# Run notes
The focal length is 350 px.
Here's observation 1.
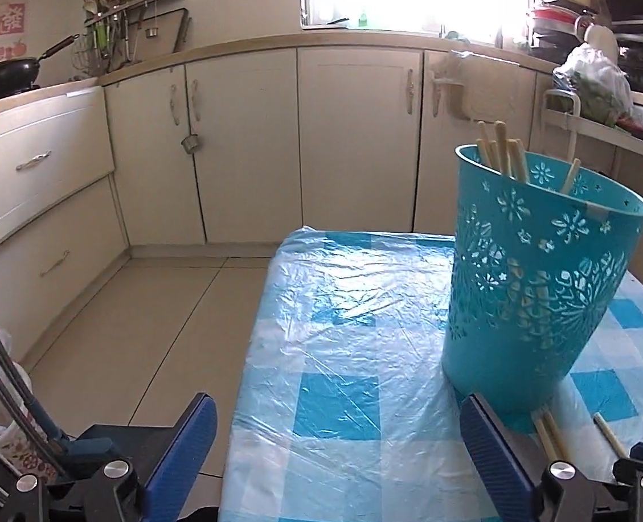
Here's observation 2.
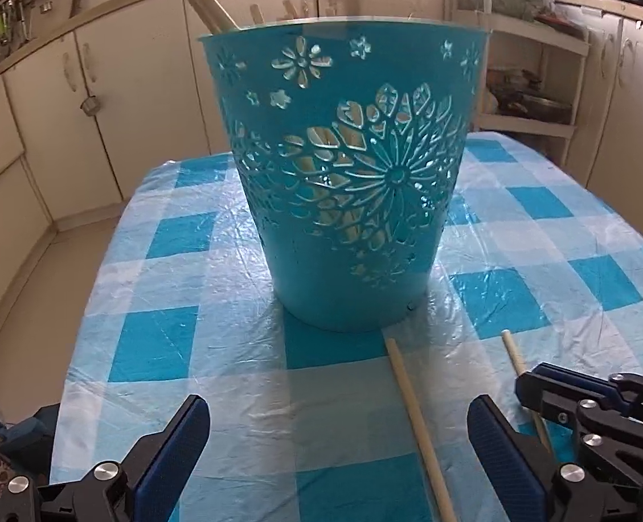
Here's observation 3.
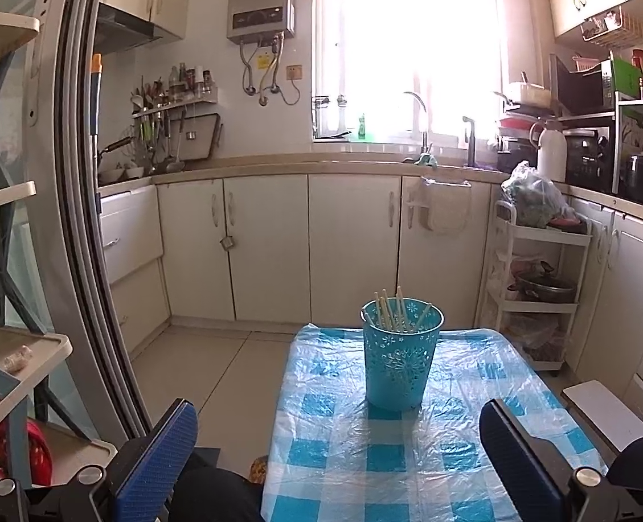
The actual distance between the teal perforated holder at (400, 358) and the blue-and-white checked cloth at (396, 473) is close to seventeen centimetres.
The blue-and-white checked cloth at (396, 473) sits forty centimetres from the camera.
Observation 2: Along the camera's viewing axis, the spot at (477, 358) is seventeen centimetres out.
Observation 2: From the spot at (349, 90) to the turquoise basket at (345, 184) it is four centimetres.
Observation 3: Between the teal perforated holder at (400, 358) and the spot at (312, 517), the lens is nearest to the spot at (312, 517).
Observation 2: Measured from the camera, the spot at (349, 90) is ten centimetres away.
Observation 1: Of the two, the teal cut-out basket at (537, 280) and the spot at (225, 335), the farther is the spot at (225, 335).
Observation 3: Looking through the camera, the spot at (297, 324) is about one hundred sixty centimetres away.
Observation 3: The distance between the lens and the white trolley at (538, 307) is one hundred twelve centimetres.
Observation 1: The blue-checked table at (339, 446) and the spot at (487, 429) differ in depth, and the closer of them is the spot at (487, 429).
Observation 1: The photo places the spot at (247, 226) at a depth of one hundred twenty-three centimetres.
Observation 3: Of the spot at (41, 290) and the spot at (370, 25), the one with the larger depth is the spot at (370, 25).
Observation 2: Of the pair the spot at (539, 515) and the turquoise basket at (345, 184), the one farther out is the turquoise basket at (345, 184).
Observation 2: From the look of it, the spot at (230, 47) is ten centimetres from the camera.
